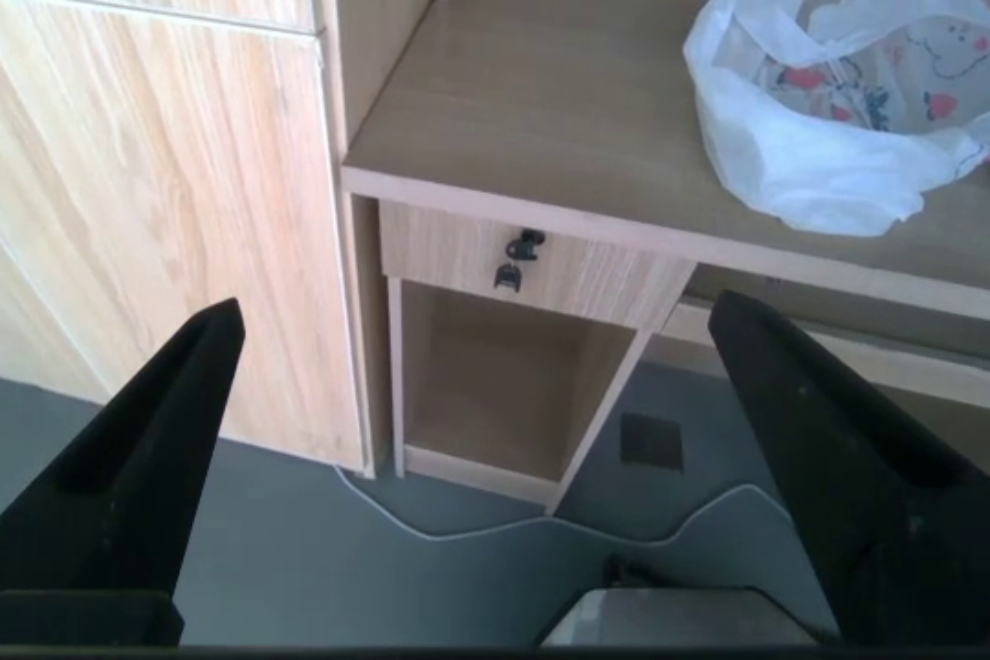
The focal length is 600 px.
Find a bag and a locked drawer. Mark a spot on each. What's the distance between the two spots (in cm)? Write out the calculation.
Bag: at (851, 85), depth: about 61.4 cm
Locked drawer: at (594, 281), depth: about 58.3 cm
Difference in the image plane: about 34.6 cm
Depth difference = 61.4 - 58.3 = 3.1 cm
Distance = sqrt(difference in the image plane^2 + depth difference^2) = sqrt(34.6^2 + 3.1^2) = 34.7 cm
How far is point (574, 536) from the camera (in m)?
1.056
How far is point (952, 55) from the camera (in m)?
0.575
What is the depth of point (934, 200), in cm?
53.1
